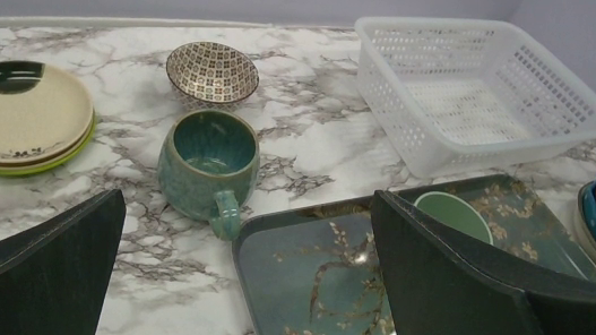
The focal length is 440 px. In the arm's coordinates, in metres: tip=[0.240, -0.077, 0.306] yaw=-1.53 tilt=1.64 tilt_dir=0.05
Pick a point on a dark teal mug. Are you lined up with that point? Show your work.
Dark teal mug: pixel (223, 177)
Where the gripper would land if lowered vertically: below the image
Error right in the image ≈ 0.013 m
Error up in the image ≈ 0.181 m
Image right, in the arm's axes = (cos(yaw), sin(yaw)) = (cos(-1.53), sin(-1.53)) = (0.041, -0.999)
Image up, in the arm's axes = (-sin(yaw), cos(yaw)) = (0.999, 0.041)
Move = error right · image right + error up · image up = 0.013 · (0.041, -0.999) + 0.181 · (0.999, 0.041) = (0.181, -0.006) m
New position = tip + move = (0.240, -0.077) + (0.181, -0.006) = (0.421, -0.083) m
Length of the move = √(0.181² + (-0.006)²) = 0.181 m
Lined up (within 0.02 m)? 0.181 ≥ 0.02, so no
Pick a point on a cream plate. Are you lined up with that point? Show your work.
Cream plate: pixel (9, 112)
Where the gripper would land if lowered vertically: below the image
Error right in the image ≈ -0.224 m
Error up in the image ≈ 0.276 m
Image right, in the arm's axes = (cos(yaw), sin(yaw)) = (cos(-1.53), sin(-1.53)) = (0.041, -0.999)
Image up, in the arm's axes = (-sin(yaw), cos(yaw)) = (0.999, 0.041)
Move = error right · image right + error up · image up = -0.224 · (0.041, -0.999) + 0.276 · (0.999, 0.041) = (0.267, 0.235) m
New position = tip + move = (0.240, -0.077) + (0.267, 0.235) = (0.507, 0.158) m
Length of the move = √(0.267² + 0.235²) = 0.356 m
Lined up (within 0.02 m)? 0.356 ≥ 0.02, so no
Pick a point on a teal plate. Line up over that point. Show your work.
Teal plate: pixel (305, 262)
Where the gripper would land if lowered vertically: below the image
Error right in the image ≈ 0.116 m
Error up in the image ≈ 0.147 m
Image right, in the arm's axes = (cos(yaw), sin(yaw)) = (cos(-1.53), sin(-1.53)) = (0.041, -0.999)
Image up, in the arm's axes = (-sin(yaw), cos(yaw)) = (0.999, 0.041)
Move = error right · image right + error up · image up = 0.116 · (0.041, -0.999) + 0.147 · (0.999, 0.041) = (0.152, -0.110) m
New position = tip + move = (0.240, -0.077) + (0.152, -0.110) = (0.392, -0.187) m
Length of the move = √(0.152² + (-0.110)²) = 0.188 m
Already lined up (within 0.02 m)? 0.188 ≥ 0.02, so no
